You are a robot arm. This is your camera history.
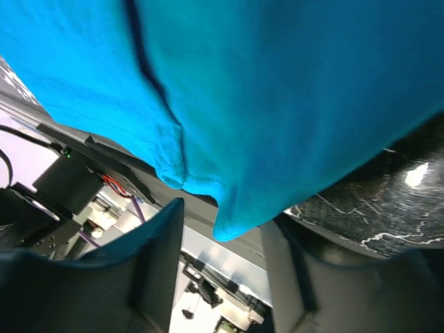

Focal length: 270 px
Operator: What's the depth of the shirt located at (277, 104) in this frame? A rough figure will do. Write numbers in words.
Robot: seventy-eight millimetres
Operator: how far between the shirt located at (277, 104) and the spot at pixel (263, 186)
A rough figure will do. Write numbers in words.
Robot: thirty-six millimetres
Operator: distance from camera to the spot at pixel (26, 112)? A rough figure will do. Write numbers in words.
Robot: three hundred sixty-seven millimetres
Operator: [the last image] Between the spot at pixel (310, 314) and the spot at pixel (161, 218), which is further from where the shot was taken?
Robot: the spot at pixel (161, 218)
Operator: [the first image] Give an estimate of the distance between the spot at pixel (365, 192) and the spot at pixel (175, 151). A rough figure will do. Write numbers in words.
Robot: eighty-three millimetres
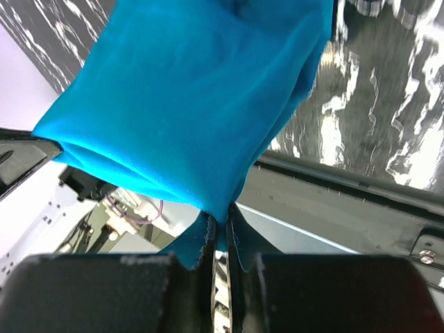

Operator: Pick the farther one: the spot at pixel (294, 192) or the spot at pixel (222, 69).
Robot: the spot at pixel (294, 192)
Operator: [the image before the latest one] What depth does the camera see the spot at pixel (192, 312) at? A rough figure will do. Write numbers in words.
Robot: two thousand seven hundred thirty millimetres
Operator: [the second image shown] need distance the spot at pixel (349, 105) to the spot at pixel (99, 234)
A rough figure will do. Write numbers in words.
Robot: one thousand four hundred eighty-seven millimetres
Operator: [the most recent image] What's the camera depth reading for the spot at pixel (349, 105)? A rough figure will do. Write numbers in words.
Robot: two hundred twenty-seven millimetres
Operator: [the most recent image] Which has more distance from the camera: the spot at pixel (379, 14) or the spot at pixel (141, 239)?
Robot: the spot at pixel (141, 239)
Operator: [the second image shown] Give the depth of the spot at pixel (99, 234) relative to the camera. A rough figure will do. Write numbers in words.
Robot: one thousand four hundred thirty-three millimetres
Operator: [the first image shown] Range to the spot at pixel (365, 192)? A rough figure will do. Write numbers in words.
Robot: ninety-four millimetres
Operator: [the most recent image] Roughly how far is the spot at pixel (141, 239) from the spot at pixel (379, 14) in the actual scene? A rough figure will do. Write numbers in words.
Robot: two thousand eight hundred forty-two millimetres
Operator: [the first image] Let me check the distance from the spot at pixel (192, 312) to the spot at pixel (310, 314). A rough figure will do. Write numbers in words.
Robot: three thousand thirty-six millimetres
